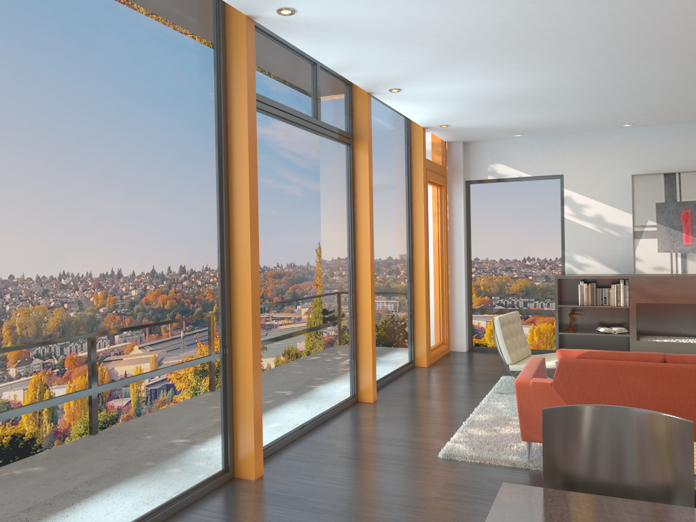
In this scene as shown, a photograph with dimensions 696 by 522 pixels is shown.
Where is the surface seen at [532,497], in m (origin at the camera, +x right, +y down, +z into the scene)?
(0.61, 0.81, 2.01)

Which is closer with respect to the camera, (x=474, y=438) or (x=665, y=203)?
(x=474, y=438)

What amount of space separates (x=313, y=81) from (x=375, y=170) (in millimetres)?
1651

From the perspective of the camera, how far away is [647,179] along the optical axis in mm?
8001

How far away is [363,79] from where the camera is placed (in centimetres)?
563

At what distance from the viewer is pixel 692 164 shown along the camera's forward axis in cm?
792

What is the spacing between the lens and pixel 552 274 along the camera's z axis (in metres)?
8.71

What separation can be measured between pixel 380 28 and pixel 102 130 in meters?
2.18

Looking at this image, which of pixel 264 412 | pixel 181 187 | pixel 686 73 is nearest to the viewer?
pixel 181 187

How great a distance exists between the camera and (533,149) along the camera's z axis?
8.72 m

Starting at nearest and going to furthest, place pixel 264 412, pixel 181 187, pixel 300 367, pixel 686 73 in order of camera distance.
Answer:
pixel 181 187, pixel 264 412, pixel 300 367, pixel 686 73

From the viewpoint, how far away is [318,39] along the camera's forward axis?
4.55 metres

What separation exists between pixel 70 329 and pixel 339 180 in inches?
134

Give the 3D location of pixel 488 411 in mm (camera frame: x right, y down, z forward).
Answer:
(1297, 1439, 5568)

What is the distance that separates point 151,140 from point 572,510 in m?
2.84

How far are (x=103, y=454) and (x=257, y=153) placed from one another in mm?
2355

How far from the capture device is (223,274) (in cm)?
410

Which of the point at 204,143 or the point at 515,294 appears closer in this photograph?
the point at 204,143

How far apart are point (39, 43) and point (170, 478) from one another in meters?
2.47

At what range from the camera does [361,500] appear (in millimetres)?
3726

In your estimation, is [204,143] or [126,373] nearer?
[126,373]

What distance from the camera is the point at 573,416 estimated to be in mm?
2190

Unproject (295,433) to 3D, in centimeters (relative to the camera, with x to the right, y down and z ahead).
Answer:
(-43, 146, 495)
